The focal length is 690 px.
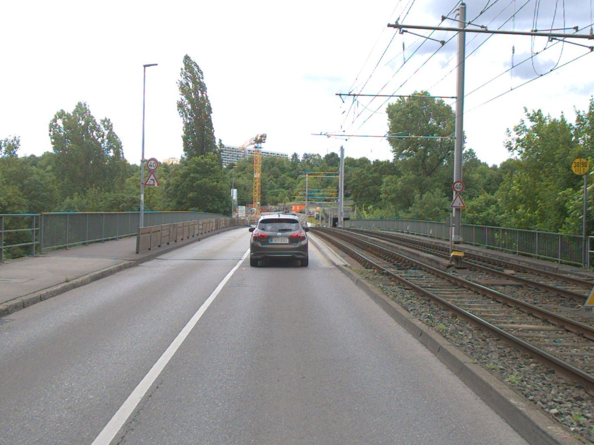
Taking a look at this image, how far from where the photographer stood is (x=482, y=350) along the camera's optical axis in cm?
822

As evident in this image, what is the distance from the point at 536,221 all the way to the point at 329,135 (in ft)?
39.9

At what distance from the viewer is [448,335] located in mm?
8927

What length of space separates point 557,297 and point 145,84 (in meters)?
26.2

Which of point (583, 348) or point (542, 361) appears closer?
point (542, 361)

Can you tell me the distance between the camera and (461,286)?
1652 centimetres

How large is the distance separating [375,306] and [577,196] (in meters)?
13.3

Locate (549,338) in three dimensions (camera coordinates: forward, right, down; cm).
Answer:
(1000, 363, 160)

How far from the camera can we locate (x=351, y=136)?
35.9 meters

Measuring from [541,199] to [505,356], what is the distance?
21.8 meters

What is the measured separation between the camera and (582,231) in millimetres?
22774

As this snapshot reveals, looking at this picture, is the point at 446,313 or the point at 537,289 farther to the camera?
the point at 537,289

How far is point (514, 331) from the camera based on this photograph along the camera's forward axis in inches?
408

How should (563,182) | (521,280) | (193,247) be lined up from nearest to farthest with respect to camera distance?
(521,280) → (563,182) → (193,247)

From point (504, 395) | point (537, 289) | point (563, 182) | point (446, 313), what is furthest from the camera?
point (563, 182)

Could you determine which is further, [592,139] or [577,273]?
[592,139]

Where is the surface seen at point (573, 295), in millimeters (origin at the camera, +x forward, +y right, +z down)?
(14339, 5690, 1440)

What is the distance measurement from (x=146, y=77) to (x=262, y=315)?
27.1 metres

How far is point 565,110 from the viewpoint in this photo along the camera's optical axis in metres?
28.4

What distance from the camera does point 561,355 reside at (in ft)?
28.3

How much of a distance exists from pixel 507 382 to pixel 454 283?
1111cm

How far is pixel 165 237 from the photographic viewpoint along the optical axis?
91.1 ft

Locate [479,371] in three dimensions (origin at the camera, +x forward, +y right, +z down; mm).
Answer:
(6525, 1712, 1330)
